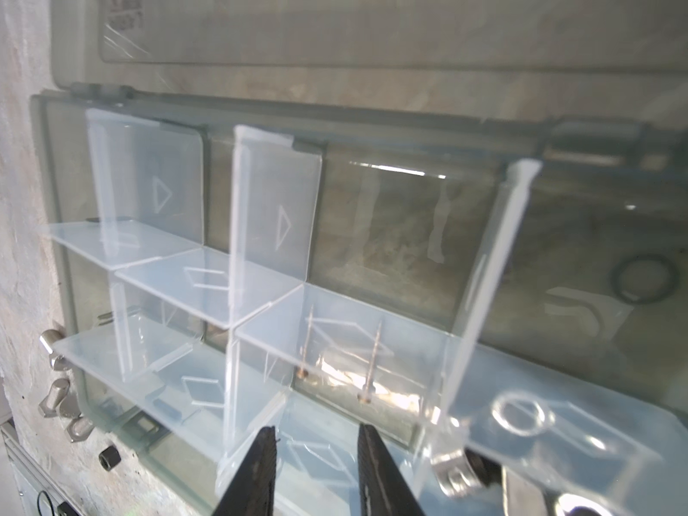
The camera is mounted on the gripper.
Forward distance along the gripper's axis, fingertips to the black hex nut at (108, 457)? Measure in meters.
0.143 meters

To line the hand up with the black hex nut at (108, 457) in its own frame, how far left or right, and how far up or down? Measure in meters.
0.227 meters left / 0.221 meters down

